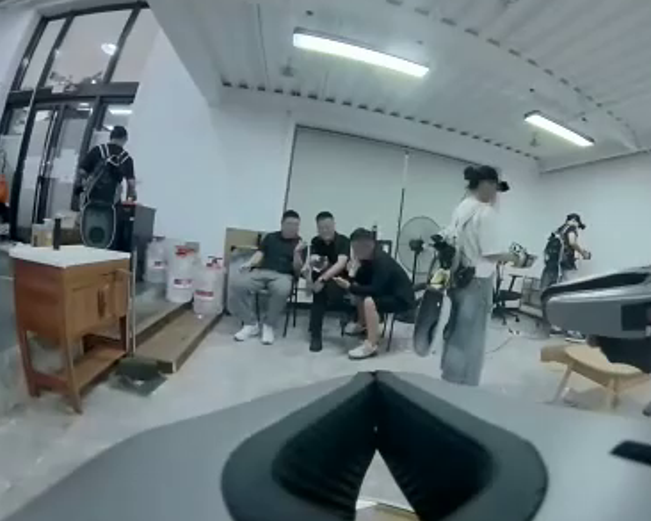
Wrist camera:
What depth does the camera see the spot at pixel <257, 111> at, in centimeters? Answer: Its depth is about 334.8 centimeters.
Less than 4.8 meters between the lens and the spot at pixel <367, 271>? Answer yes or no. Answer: yes
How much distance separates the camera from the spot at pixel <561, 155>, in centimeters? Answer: The depth is 322.1 centimeters.
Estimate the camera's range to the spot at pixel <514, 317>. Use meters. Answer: Around 3.651 meters.
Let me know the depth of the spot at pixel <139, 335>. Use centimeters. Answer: Its depth is about 177.0 centimeters.
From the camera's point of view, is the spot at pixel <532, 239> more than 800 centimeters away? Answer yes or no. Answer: no
